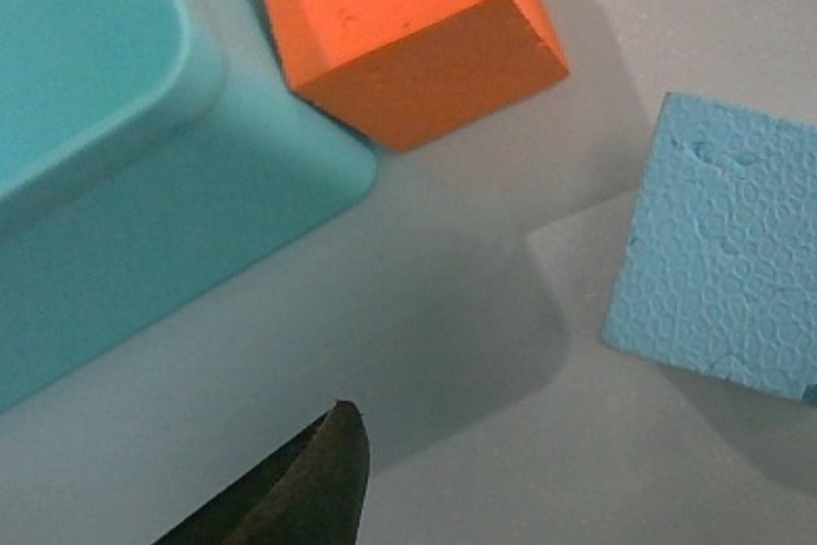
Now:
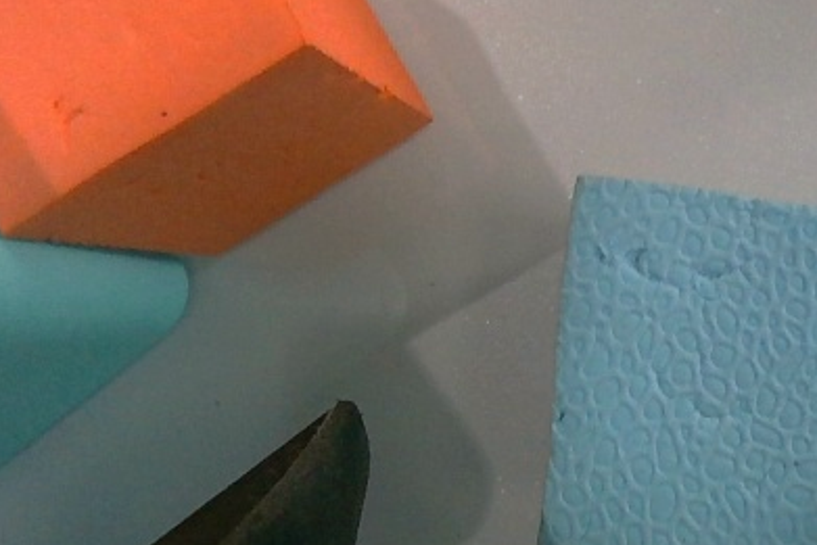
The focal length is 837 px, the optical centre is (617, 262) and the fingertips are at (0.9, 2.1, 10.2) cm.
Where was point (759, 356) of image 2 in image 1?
[767, 218]
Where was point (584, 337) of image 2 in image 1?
[655, 193]
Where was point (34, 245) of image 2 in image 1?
[304, 104]
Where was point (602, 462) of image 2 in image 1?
[654, 273]
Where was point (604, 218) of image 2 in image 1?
[680, 119]
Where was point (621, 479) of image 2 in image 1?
[665, 285]
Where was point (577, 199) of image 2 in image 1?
[665, 106]
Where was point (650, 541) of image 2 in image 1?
[677, 327]
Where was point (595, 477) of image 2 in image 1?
[648, 282]
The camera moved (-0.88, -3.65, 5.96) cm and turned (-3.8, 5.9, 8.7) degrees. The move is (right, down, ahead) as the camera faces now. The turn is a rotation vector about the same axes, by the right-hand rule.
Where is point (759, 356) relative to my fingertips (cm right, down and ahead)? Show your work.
In image 1: (767, 218)
Lens distortion: small
With the camera's turn undone = (767, 218) rotated by (3.8, -5.9, -8.7) degrees = (668, 148)
Disparity in y = 148 - 356 = -208 px
Pixels from centre = 148 - 262 = -114 px
Depth = (focal length · move down - pixels from centre · move ahead) / disparity = (837 · (-3.65) - (-114) · 5.96) / (-208) = (-3055.05 - (-679.44)) / (-208) = -2375.61 / (-208) = 11.4 cm
Right of the camera = (x - centre x) · depth / focal length = (759 - 617) · 11.4 / 837 = 1.9 cm
Down from the camera = (y - centre y) · depth / focal length = (356 - 262) · 11.4 / 837 = 1.3 cm
Offset = (right, down, depth) - fingertips = (1.9, 1.3, 11.4) - (0.9, 2.1, 10.2) = (1.0, -0.8, 1.2) cm
Between the fingers? maybe
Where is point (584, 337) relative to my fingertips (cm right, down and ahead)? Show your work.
In image 1: (655, 193)
Lens distortion: small
With the camera's turn undone = (655, 193) rotated by (3.8, -5.9, -8.7) degrees = (554, 138)
Disparity in y = 138 - 337 = -199 px
Pixels from centre = 138 - 262 = -124 px
Depth = (focal length · move down - pixels from centre · move ahead) / disparity = (837 · (-3.65) - (-124) · 5.96) / (-199) = (-3055.05 - (-739.04)) / (-199) = -2316.01 / (-199) = 11.6 cm
Right of the camera = (x - centre x) · depth / focal length = (584 - 617) · 11.6 / 837 = -0.5 cm
Down from the camera = (y - centre y) · depth / focal length = (337 - 262) · 11.6 / 837 = 1.0 cm
Offset = (right, down, depth) - fingertips = (-0.5, 1.0, 11.6) - (0.9, 2.1, 10.2) = (-1.4, -1.1, 1.4) cm
Between the fingers? no
